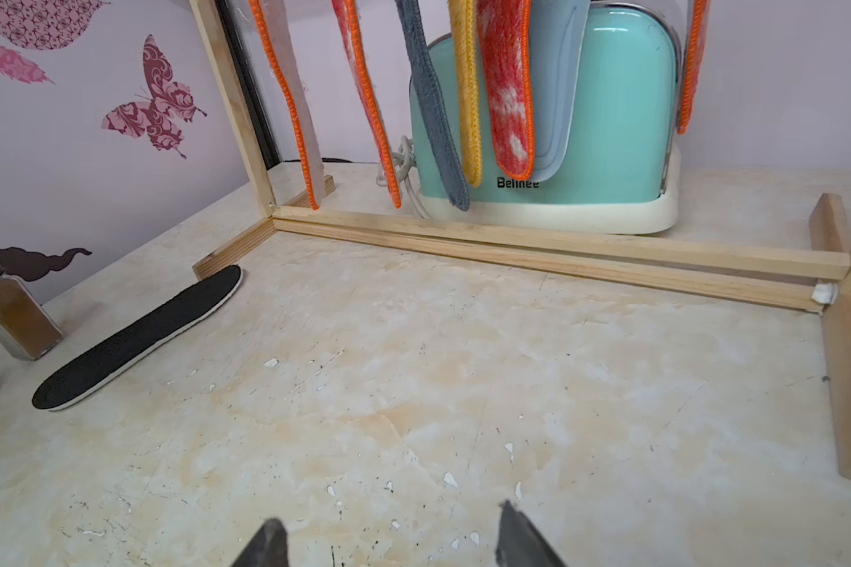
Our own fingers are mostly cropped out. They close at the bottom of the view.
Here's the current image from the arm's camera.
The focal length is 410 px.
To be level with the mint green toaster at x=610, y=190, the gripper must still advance 33.2 centimeters.
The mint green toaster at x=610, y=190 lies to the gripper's right.
